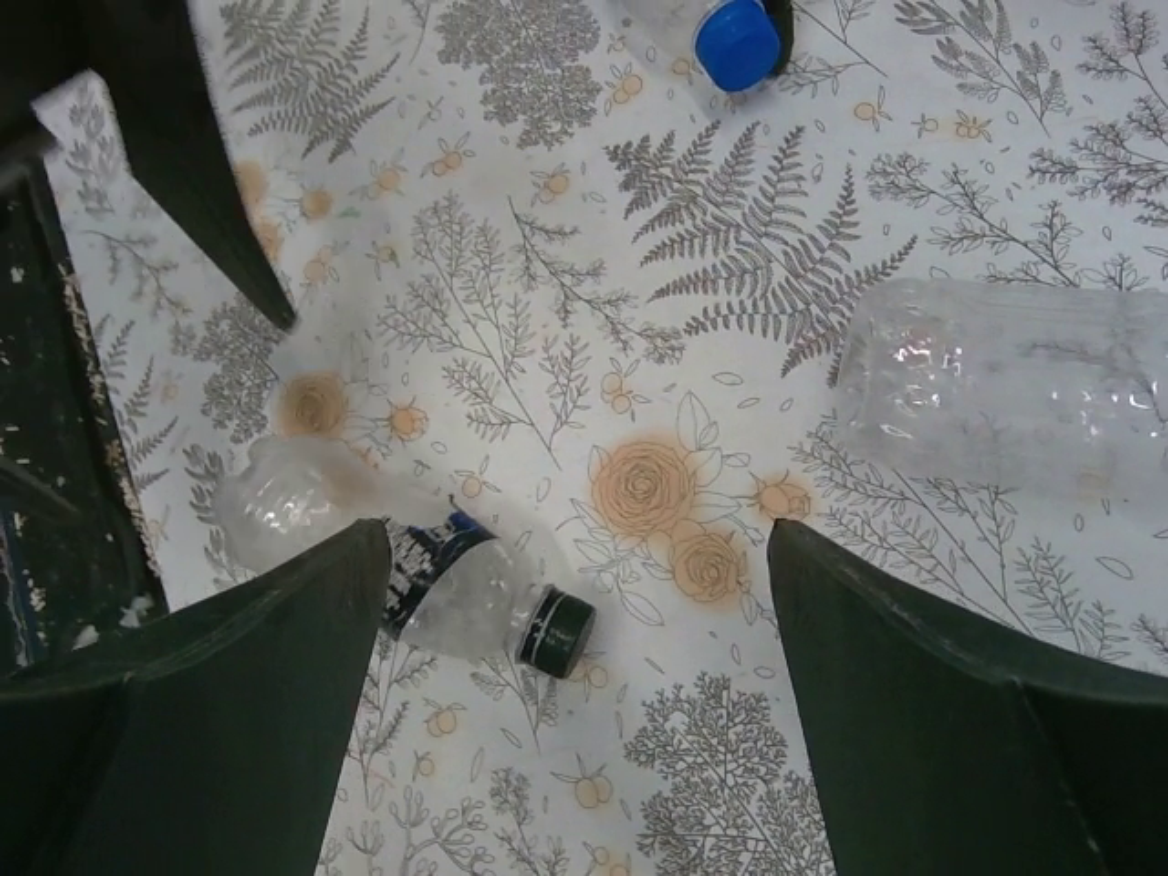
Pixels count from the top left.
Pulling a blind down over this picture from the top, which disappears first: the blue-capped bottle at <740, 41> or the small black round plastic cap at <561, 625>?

The blue-capped bottle.

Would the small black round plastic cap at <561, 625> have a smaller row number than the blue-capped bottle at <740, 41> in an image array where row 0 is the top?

No.

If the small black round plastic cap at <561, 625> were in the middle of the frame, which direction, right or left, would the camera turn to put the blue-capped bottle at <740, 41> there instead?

Right.

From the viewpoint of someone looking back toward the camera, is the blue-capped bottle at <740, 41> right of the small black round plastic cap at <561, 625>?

No.

